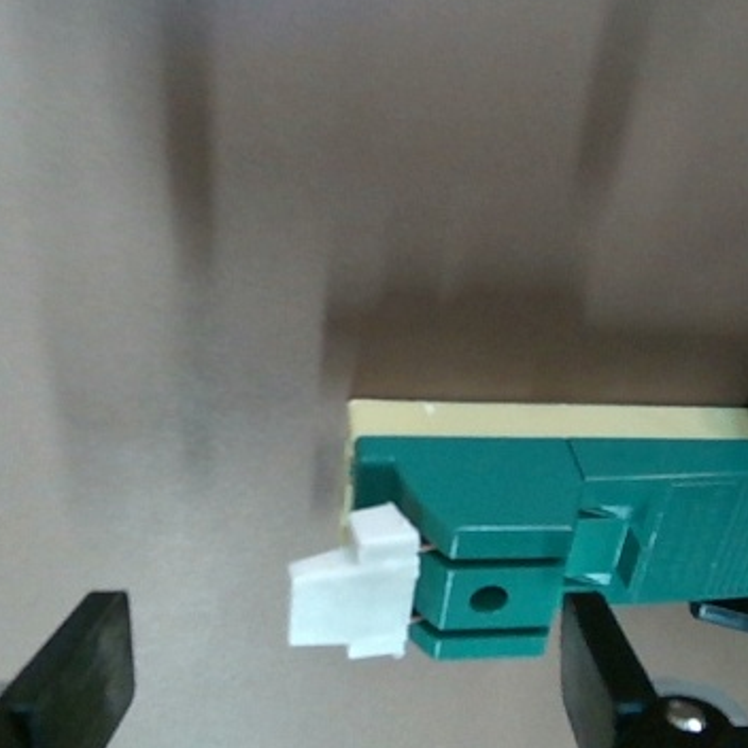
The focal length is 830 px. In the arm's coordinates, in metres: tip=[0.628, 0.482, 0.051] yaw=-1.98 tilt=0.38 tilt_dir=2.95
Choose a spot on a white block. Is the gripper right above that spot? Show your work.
White block: at (355, 589)
Spot straight below the gripper: (344, 606)
Gap right in the picture: about 0.002 m
Gap up in the picture: about 0.004 m
Picture right, in the arm's axes = (cos(yaw), sin(yaw)) = (cos(-1.98), sin(-1.98)) = (-0.398, -0.917)
Picture up, in the arm's axes = (-sin(yaw), cos(yaw)) = (0.917, -0.398)
Move = gap right * picture right + gap up * picture up = 0.002 * (-0.398, -0.917) + 0.004 * (0.917, -0.398) = (0.003, -0.003) m
Target = tip + move = (0.628, 0.482) + (0.003, -0.003) = (0.631, 0.479) m
Length of the move = sqrt(0.003^2 + (-0.003)^2) = 0.004 m
Lined up (within 0.02 m)? 0.004 < 0.02, so yes
